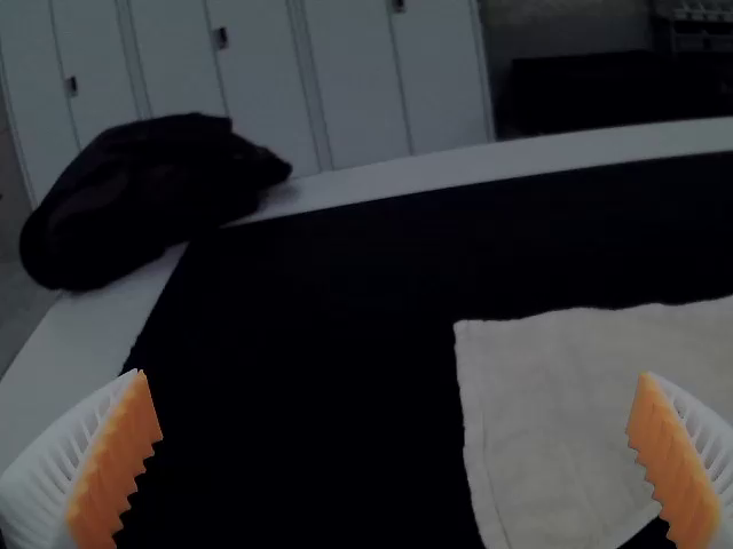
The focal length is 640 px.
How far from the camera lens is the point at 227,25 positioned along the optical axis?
319.0 centimetres

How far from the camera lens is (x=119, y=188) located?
0.783m

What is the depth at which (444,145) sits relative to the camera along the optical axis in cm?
362.2

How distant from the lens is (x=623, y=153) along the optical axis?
967 mm

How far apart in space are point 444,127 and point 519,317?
3178 mm

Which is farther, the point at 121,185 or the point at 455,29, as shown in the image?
the point at 455,29

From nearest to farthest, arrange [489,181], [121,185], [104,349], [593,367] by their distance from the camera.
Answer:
[593,367] < [104,349] < [121,185] < [489,181]

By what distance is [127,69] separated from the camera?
127.65 inches

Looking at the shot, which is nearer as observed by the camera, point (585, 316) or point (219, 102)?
point (585, 316)

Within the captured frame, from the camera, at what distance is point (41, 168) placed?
11.319ft

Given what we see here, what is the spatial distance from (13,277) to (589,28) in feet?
13.875

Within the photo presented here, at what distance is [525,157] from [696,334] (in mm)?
613

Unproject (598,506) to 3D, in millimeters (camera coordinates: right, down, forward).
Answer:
(114, 127, 327)

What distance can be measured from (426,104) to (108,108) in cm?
194.3

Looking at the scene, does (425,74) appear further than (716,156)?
Yes

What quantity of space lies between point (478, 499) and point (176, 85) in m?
3.518

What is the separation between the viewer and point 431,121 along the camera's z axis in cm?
354.6

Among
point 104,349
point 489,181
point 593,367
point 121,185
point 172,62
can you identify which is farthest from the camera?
point 172,62

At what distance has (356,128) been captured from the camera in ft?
11.626

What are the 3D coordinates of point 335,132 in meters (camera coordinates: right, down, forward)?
(-0.374, -0.887, 3.545)

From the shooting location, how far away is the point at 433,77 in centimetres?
342.0

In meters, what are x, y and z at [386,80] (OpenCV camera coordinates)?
(-0.075, -1.162, 3.417)

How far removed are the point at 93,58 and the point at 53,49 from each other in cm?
33.4
